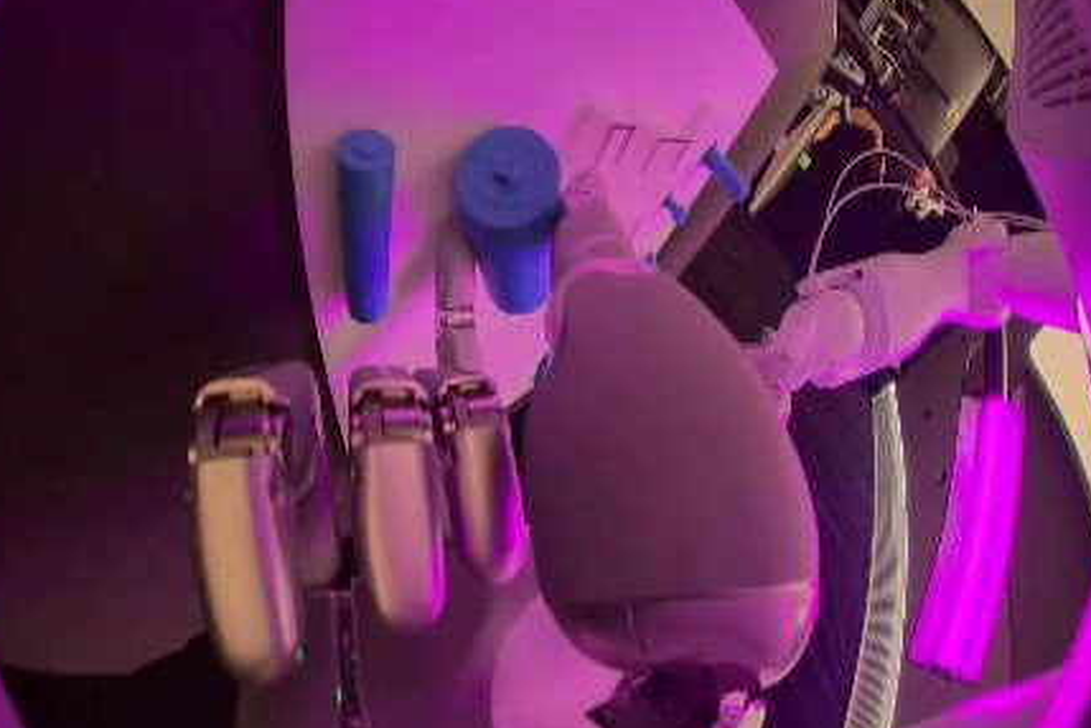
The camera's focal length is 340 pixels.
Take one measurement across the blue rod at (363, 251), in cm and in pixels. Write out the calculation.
True size ≈ 4.9 cm
Edge pixels: (363, 131), (363, 322)
Size in pixels = 322 - 131 = 191 px
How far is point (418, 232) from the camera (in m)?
0.116
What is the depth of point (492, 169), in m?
0.100
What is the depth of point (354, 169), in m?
0.069
